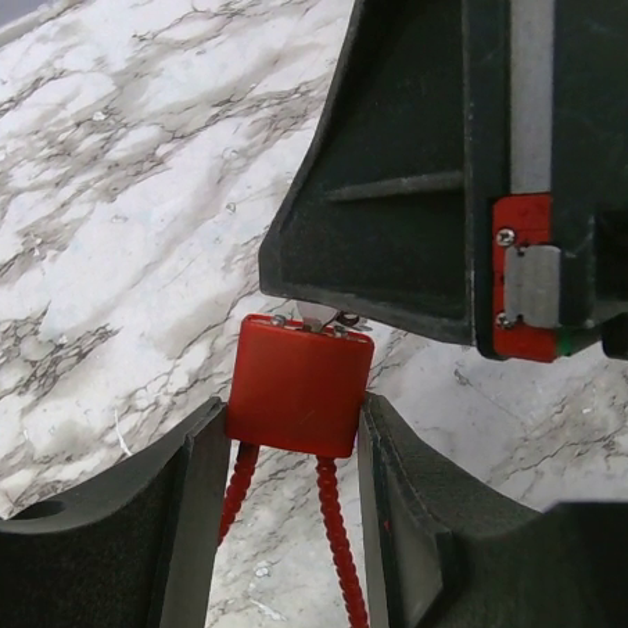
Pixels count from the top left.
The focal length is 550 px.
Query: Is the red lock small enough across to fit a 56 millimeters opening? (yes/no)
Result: yes
